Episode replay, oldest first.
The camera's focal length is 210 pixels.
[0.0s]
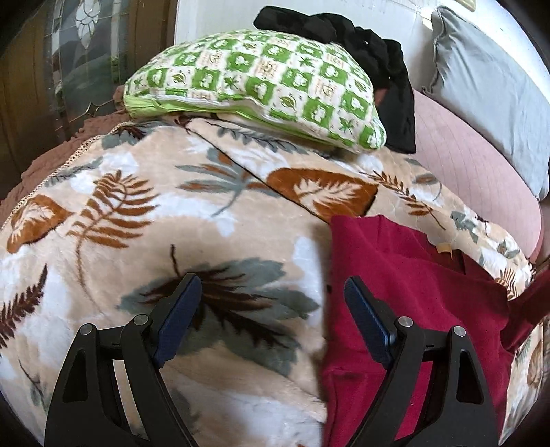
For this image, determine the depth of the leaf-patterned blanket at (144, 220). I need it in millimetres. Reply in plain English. Somewhere near 204 mm.
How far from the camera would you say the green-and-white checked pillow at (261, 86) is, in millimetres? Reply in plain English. Estimated at 269 mm.
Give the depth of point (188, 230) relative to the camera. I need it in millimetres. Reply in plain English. 210 mm or so.
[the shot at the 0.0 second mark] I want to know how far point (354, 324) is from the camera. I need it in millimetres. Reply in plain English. 148 mm from the camera.
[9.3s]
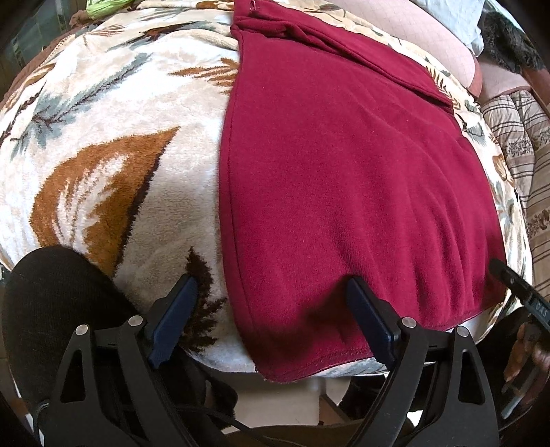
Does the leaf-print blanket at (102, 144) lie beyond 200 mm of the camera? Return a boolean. false
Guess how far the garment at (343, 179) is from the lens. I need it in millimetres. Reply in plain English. I'd say 129 mm.
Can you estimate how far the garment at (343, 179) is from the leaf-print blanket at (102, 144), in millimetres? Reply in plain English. Straight line: 170 mm.
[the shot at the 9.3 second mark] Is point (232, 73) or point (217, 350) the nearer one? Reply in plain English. Point (217, 350) sits closer.
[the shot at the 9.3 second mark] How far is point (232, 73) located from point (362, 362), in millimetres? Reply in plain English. That's roughly 253 mm.
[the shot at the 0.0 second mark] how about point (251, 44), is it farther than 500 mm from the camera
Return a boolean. false
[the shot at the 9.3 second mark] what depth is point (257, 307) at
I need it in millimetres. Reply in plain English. Depth: 103 mm.
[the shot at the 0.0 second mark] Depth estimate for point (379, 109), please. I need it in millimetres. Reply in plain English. Somewhere near 372 mm.
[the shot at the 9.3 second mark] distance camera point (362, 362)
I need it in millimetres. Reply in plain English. 117 mm, roughly.
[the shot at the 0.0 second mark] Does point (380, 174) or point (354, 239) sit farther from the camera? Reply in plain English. Looks like point (380, 174).
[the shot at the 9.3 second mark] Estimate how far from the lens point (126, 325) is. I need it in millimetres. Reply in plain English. Around 64 mm.
